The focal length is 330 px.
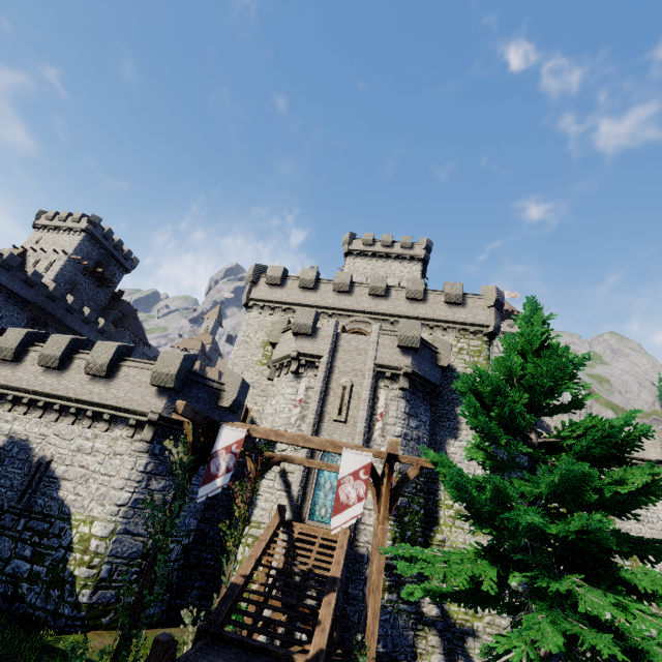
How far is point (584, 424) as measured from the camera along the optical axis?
6992mm

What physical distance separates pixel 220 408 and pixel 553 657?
16089mm

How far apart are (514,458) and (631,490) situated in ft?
7.27

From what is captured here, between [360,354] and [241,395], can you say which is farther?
[360,354]

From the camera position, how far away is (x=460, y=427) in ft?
72.3

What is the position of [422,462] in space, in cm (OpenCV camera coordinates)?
(256, 368, 924)

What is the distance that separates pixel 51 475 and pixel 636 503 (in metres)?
21.7

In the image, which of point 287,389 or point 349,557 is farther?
point 287,389

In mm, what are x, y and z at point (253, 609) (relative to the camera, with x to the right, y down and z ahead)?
(-3039, 10994, 13055)

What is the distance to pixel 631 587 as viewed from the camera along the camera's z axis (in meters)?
5.57

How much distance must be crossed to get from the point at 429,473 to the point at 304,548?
8.86 m

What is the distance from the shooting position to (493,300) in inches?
1000

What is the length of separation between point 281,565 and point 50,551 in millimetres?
10493

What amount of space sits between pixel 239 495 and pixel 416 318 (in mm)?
17656

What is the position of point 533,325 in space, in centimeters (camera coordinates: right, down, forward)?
(528, -15, 865)

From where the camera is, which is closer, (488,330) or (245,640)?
(245,640)

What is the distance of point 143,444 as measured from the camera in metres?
16.1

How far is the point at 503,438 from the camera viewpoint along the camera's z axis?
6.97 m

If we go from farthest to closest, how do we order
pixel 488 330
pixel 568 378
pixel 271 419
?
pixel 488 330 > pixel 271 419 > pixel 568 378

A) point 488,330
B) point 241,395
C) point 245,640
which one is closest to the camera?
point 245,640

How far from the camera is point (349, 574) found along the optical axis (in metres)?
16.0

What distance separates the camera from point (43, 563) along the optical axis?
14.0 m

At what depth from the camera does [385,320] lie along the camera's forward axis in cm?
2648
